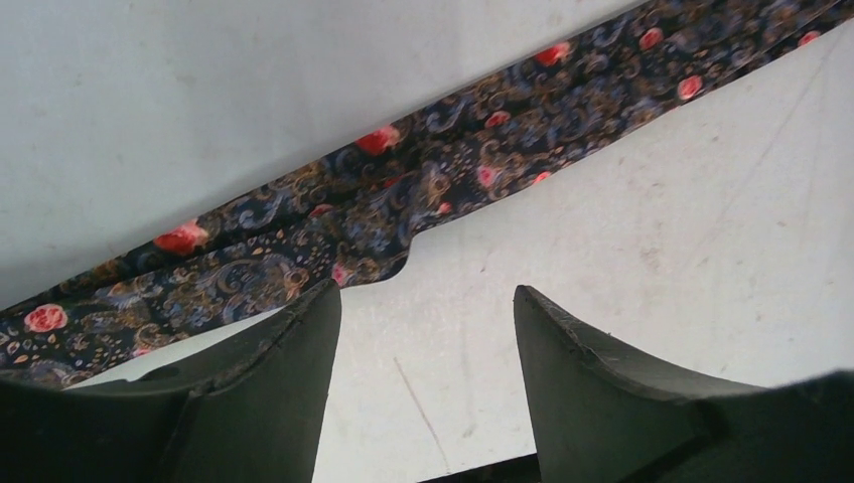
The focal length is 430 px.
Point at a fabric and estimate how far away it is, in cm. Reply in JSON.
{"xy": [327, 223], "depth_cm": 18.5}
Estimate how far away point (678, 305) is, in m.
0.249
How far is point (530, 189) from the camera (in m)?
0.211
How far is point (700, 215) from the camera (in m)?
0.242
